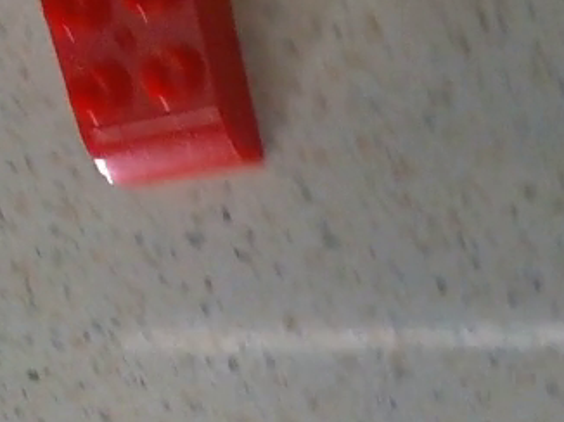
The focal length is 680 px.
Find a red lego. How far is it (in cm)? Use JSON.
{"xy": [141, 21], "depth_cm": 12.4}
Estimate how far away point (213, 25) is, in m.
0.128
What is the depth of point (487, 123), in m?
0.132
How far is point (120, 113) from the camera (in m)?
0.133
